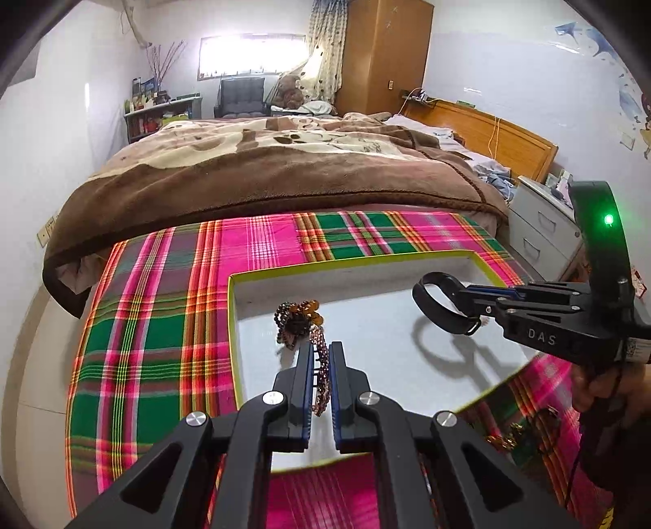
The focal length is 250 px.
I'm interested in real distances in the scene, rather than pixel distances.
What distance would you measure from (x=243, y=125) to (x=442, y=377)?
4.359 ft

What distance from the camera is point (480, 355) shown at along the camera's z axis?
198 mm

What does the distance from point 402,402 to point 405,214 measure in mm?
308

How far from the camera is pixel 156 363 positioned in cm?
16.1

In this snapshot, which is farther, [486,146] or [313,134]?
[486,146]

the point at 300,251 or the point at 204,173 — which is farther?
the point at 204,173

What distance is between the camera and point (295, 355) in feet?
0.61

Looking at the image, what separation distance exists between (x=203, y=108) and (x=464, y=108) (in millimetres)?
2450

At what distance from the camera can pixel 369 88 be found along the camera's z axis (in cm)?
163.8

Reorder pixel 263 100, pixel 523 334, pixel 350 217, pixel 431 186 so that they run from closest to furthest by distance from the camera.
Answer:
pixel 523 334
pixel 350 217
pixel 431 186
pixel 263 100

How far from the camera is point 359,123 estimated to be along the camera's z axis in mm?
1188

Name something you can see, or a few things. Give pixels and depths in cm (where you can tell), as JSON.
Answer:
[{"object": "tray", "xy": [244, 301], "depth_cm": 20.9}, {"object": "beaded bracelet", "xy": [323, 369]}]

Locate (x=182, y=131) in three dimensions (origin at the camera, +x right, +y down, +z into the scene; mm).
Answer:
(-655, -718, 871)

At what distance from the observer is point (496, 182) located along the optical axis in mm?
930

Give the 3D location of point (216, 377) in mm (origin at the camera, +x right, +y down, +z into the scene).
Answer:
(-79, 69, 165)

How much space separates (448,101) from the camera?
55.80 inches

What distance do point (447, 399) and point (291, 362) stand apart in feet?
0.42

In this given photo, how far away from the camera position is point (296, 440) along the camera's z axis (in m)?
0.07
